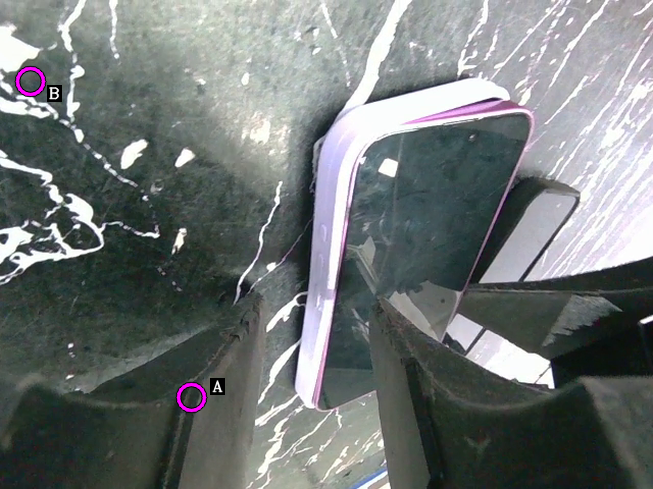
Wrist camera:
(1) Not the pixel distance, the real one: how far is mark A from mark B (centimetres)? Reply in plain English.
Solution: ~6.0 cm
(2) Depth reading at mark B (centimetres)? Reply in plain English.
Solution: I'd estimate 7.4 cm.
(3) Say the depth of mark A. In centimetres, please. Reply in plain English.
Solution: 6.6 cm or so.
